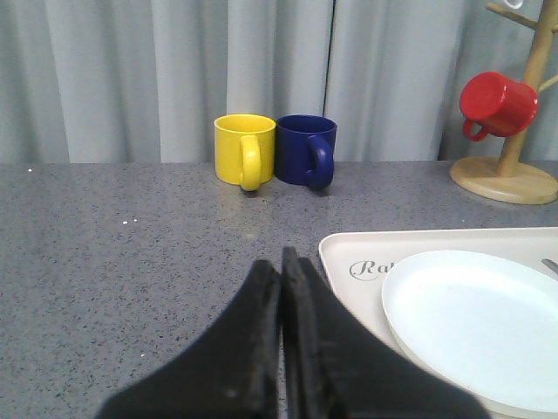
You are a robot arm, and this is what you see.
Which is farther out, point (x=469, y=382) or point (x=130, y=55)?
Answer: point (x=130, y=55)
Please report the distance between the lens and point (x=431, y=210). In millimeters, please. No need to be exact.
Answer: about 565 millimetres
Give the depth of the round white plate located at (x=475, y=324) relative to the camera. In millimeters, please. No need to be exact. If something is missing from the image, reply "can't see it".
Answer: about 375 millimetres
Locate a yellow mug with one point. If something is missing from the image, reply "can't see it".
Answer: (x=245, y=151)
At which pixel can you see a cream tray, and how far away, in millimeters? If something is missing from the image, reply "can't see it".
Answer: (x=336, y=249), 471 millimetres
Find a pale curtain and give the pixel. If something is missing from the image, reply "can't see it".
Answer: (x=158, y=71)
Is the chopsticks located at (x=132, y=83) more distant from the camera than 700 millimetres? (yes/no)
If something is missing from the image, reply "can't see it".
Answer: can't see it
